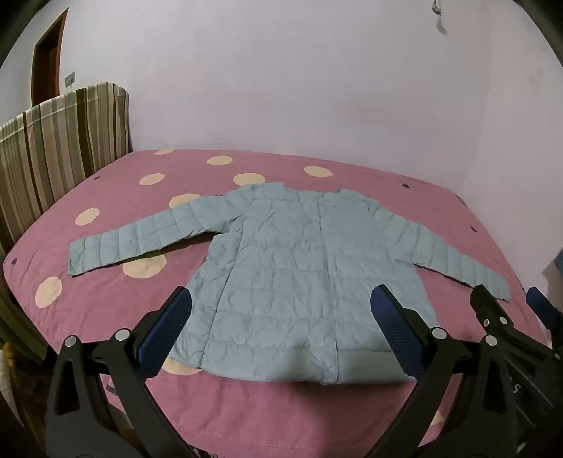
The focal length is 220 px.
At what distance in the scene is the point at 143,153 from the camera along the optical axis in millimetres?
992

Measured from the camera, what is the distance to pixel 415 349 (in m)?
0.063

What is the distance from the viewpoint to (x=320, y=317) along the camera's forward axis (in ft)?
1.066

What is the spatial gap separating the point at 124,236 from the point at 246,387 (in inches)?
17.51

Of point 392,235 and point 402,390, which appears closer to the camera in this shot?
point 402,390

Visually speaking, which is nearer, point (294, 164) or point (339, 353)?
point (339, 353)

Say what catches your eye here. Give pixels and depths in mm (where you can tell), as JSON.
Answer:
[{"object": "pink bedspread", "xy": [267, 416], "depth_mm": 202}, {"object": "door", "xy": [49, 60]}, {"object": "light blue quilted jacket", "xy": [292, 275], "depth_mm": 398}, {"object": "pale wall", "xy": [282, 88], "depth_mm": 789}, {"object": "striped headboard", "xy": [60, 137]}]

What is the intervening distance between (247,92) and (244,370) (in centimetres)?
98.6

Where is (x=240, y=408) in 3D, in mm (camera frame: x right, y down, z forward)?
(-53, 229, 208)

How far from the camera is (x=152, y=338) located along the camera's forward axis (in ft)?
0.217

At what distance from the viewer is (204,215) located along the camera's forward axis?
1.739 feet

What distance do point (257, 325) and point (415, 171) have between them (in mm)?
983

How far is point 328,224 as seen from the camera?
54.0 centimetres

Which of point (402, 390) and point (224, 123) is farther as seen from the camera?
point (224, 123)

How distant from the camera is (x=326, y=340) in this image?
0.944 feet

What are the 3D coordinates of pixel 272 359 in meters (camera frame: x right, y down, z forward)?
(-0.013, 0.175, 0.260)

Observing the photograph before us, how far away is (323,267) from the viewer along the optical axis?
42.0 cm

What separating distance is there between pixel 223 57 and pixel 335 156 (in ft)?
2.295
